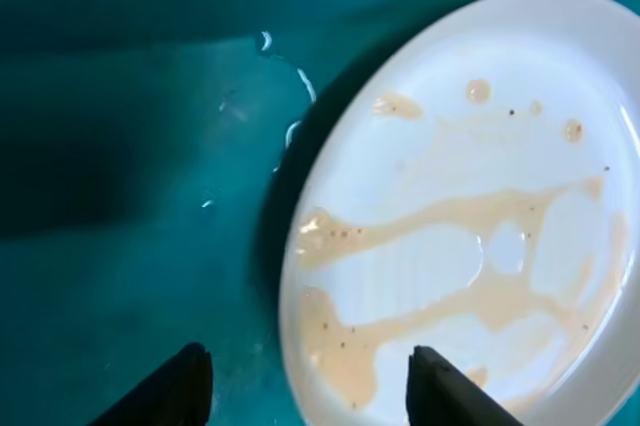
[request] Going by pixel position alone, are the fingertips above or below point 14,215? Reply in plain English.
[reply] The fingertips appear below point 14,215 in the photo.
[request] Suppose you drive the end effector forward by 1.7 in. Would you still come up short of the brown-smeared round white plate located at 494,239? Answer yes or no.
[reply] yes
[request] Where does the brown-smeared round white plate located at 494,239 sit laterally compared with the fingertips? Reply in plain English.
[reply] For the fingers to line up with the brown-smeared round white plate located at 494,239, the hand should shift 7.2 cm to the right.
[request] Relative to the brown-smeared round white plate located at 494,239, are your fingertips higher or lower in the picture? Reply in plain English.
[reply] In the picture, the fingertips appear lower than the brown-smeared round white plate located at 494,239.
